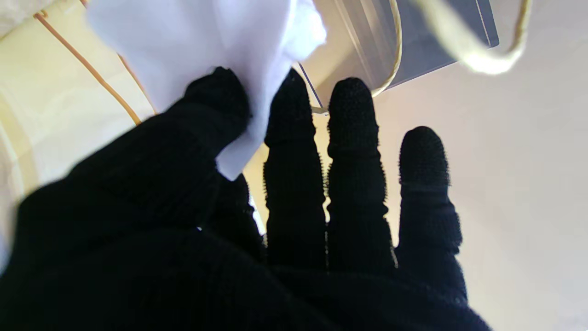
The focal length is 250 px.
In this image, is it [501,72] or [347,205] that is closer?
[347,205]

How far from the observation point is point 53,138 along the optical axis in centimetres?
55.1

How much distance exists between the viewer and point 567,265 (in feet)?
1.858

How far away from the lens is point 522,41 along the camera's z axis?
42.6 cm

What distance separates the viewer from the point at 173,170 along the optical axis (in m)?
0.062

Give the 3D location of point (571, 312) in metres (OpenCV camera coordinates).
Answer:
(0.688, 0.366, 0.603)

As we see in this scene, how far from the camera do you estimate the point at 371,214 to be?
0.354 ft

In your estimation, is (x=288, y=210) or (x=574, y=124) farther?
(x=574, y=124)

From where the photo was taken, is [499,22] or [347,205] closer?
[347,205]

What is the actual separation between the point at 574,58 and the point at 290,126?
61.3 centimetres

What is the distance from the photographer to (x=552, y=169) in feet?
1.634

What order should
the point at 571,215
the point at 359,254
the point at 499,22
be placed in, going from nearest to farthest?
the point at 359,254, the point at 499,22, the point at 571,215

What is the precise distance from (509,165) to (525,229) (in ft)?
0.543

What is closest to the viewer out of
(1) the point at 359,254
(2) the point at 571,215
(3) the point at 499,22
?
(1) the point at 359,254

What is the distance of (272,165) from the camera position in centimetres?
11.0

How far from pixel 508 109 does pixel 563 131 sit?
12.1 cm

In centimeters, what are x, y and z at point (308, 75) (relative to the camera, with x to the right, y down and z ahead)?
(2.9, -17.8, 49.2)

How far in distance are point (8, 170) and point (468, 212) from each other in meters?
1.036

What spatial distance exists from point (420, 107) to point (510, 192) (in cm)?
27.6

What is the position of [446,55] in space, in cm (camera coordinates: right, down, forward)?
(27.8, -19.9, 44.8)

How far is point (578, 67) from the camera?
42.8cm

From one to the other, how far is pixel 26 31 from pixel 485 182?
3.206 feet

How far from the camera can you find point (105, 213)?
0.170ft
